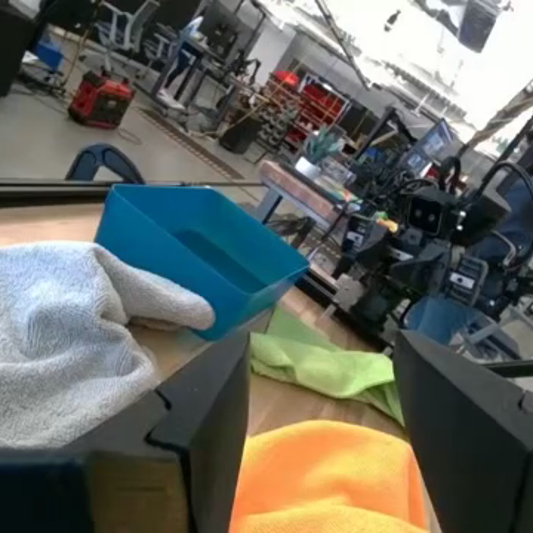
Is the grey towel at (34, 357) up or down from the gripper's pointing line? It's down.
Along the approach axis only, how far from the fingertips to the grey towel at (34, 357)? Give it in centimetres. The grey towel at (34, 357): 17.7 centimetres.
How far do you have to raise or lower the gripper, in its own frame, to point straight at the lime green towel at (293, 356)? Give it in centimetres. Shift 21.1 centimetres down.
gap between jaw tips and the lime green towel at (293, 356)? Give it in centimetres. Approximately 42.1 centimetres.
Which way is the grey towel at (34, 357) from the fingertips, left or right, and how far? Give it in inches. Probably 6.9 inches left.
